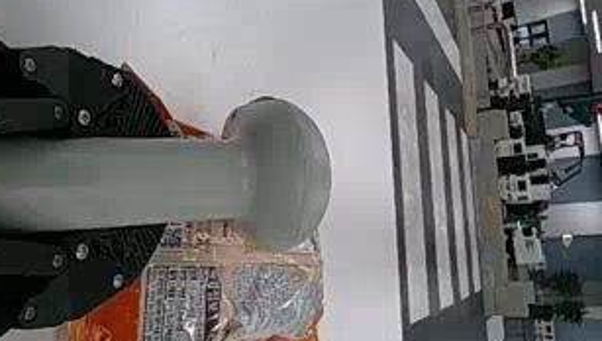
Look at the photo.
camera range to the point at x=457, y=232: 491 cm
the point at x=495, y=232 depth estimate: 679 cm
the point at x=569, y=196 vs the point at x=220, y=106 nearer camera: the point at x=220, y=106
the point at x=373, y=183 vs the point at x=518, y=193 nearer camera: the point at x=373, y=183
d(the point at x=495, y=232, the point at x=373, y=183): 693 cm
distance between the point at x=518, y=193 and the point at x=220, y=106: 932 cm
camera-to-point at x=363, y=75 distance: 65 cm
